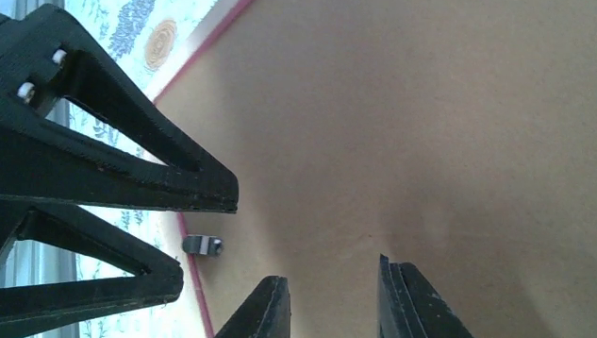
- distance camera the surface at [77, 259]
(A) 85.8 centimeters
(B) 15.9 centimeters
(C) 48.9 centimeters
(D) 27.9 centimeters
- D
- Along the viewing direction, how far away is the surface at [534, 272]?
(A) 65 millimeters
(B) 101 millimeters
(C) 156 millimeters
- B
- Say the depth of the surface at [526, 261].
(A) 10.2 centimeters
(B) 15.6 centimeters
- A
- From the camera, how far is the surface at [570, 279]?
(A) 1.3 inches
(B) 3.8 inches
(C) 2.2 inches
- B
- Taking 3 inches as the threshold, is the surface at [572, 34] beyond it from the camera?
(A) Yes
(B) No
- A
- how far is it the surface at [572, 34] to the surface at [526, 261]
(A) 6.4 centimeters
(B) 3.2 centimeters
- A
